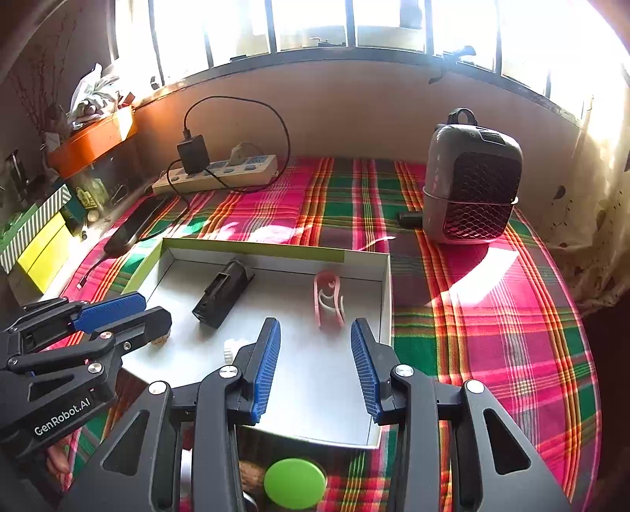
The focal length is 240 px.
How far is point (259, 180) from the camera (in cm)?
36.6
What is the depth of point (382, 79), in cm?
31.3
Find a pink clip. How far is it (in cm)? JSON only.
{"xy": [327, 283], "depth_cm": 19.9}
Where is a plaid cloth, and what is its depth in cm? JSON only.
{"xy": [491, 313], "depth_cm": 18.0}
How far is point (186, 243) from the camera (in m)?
0.235
